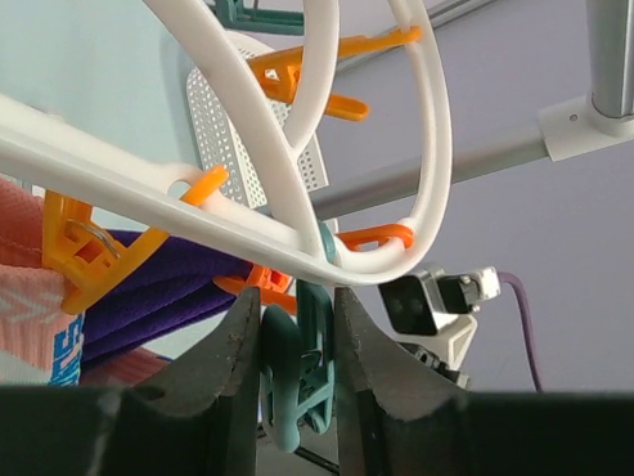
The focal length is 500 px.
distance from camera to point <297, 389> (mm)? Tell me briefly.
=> From the viewpoint of this photo, point <297, 389> is 121 millimetres away.
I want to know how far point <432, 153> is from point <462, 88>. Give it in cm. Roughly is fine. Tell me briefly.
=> As the crow flies, point <432, 153> to point <462, 88> is 66 centimetres.
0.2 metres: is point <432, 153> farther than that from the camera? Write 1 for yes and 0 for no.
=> 0
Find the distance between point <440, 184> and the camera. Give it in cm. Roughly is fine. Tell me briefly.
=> Point <440, 184> is at a depth of 16 centimetres.
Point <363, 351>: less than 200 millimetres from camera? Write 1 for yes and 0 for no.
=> 1
